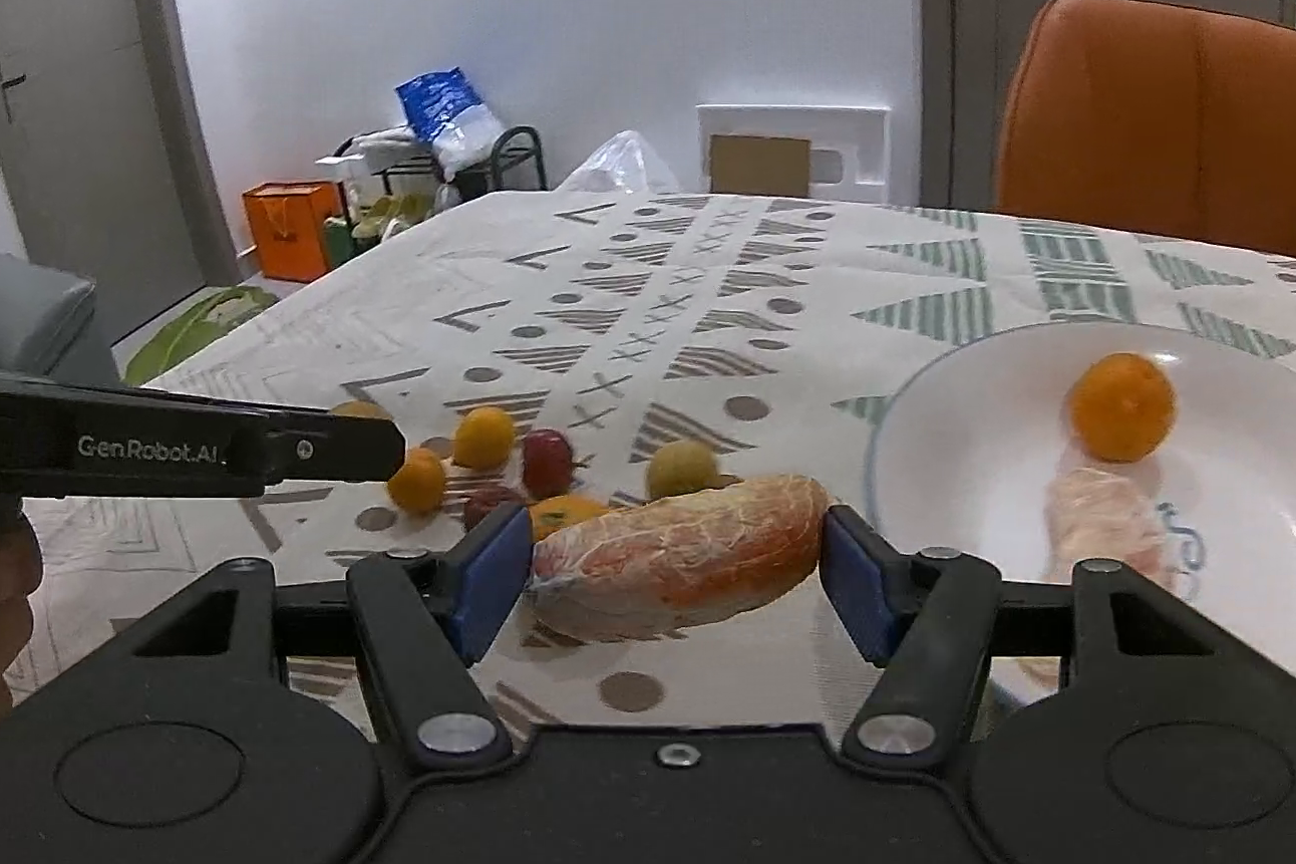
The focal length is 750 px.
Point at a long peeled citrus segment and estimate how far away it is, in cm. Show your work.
Pixel: (675, 554)
Endpoints: (532, 599), (820, 528)
Size in the image = sqrt((820 - 532)^2 + (599 - 528)^2) = 297 px
Physical size: about 5.3 cm
Distance = focal length * physical size / size in the image = 750 * 5.3 / 297 = 13.4 cm
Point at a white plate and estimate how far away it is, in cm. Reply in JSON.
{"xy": [1280, 500], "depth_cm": 20.7}
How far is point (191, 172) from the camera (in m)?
2.28
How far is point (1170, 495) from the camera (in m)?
0.23
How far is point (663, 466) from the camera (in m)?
0.26
